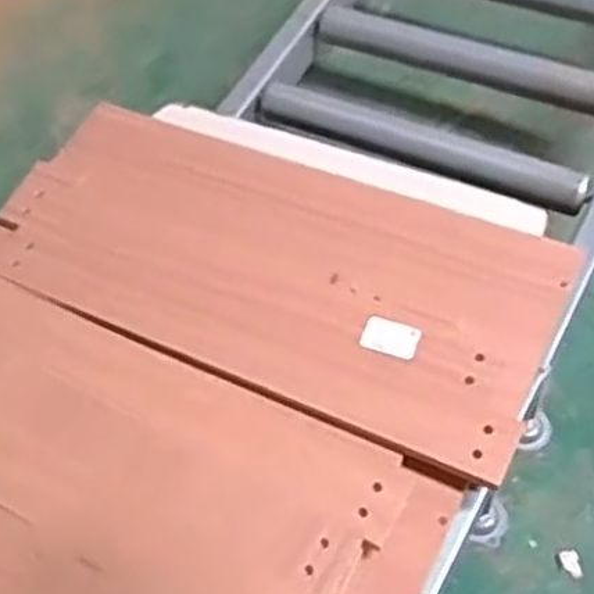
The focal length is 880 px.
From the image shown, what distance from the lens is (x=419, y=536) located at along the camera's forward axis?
932mm

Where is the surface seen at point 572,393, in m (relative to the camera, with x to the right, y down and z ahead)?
(0.430, 0.152, 1.407)

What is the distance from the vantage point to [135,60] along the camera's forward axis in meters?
1.899

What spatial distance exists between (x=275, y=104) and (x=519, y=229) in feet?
1.452

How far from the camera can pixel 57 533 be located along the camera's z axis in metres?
0.927

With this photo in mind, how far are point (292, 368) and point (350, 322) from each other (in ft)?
0.305

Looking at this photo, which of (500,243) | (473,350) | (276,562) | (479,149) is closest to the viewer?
(276,562)

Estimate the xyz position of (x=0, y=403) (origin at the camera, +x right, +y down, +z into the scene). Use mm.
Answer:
(-352, 126, 1028)

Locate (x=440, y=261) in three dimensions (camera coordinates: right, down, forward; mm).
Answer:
(180, -44, 1127)

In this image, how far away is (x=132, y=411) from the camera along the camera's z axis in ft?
3.303

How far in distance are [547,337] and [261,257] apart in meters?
0.357

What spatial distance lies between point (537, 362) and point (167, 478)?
17.35 inches

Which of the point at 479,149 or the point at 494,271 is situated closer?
the point at 494,271

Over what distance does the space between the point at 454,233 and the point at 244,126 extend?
0.363 metres

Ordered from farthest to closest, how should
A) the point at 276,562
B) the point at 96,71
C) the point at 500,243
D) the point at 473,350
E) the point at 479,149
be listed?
the point at 96,71, the point at 479,149, the point at 500,243, the point at 473,350, the point at 276,562

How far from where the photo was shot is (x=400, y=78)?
5.673 feet

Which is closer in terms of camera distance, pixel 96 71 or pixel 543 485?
pixel 543 485

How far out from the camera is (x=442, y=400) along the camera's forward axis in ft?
3.233

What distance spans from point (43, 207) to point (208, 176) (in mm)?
231

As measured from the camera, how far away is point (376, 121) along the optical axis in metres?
1.331

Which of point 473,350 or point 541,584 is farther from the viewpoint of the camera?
point 541,584

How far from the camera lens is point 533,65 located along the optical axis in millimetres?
1372

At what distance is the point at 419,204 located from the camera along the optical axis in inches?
47.13
